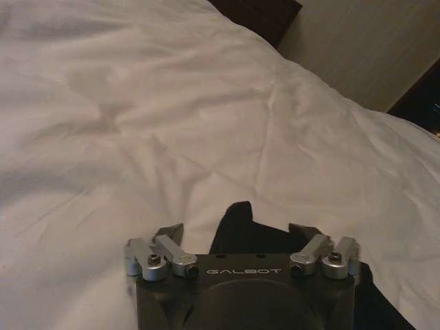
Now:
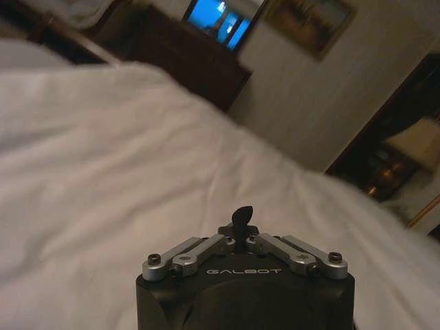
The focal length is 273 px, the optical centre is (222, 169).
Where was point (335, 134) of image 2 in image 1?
[396, 76]
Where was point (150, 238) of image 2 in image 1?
[215, 130]
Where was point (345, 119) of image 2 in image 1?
[410, 57]
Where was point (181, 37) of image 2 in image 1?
out of view
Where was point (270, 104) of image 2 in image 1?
[321, 43]
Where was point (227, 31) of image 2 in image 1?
out of view
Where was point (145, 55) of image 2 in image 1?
out of view
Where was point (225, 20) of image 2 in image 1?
out of view
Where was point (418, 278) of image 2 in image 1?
out of view
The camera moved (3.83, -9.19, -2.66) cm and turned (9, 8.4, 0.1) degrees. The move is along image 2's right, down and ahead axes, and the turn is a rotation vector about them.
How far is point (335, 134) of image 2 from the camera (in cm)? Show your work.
Same point in image 1: (396, 76)
Lens distortion: small
Corrected for the turn = (396, 76) rotated by (-9, -8.4, -0.1) degrees = (339, 127)
Disparity in y = 127 − 134 = -7 px, too small to triangulate
Estimated depth ≈ 336.5 cm
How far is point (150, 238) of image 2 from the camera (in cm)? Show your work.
Same point in image 1: (215, 130)
Lens distortion: small
Corrected for the turn = (215, 130) rotated by (-9, -8.4, -0.1) degrees = (175, 173)
Disparity in y = 173 − 238 = -65 px
Pixels from centre = 173 − 169 = 4 px
Depth = (focal length × move down − pixels from centre × move ahead) ÷ disparity = (273 × (-9.19) − 4 × (-2.66)) ÷ (-65) = (-2508.87 − (-10.64)) ÷ (-65) = -2498.23 ÷ (-65) = 38.4 cm
